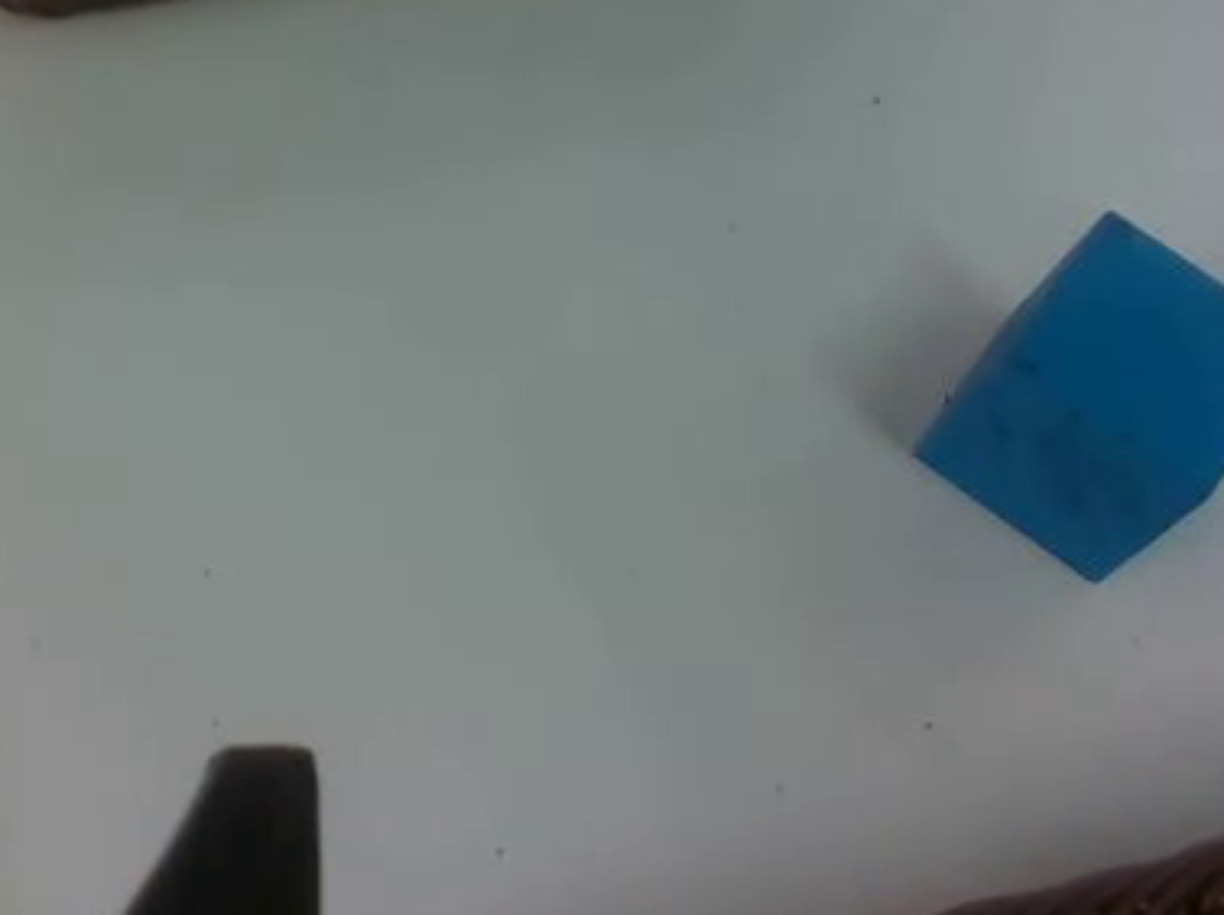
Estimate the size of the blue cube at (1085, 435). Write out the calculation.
Actual size: about 6.8 cm
Edges: (1019, 529), (1203, 270)
Apparent size = sqrt((1203 - 1019)^2 + (529 - 270)^2) = 318 px
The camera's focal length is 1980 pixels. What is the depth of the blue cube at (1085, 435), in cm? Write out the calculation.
Distance = focal length * actual size / apparent size = 1980 * 6.8 / 318 = 42.3 cm
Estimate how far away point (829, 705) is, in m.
0.421
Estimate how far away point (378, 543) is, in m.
0.425
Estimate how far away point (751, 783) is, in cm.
41.1
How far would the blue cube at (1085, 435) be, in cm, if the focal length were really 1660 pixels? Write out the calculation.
Distance = focal length * actual size / apparent size = 1660 * 6.8 / 318 = 35.5 cm
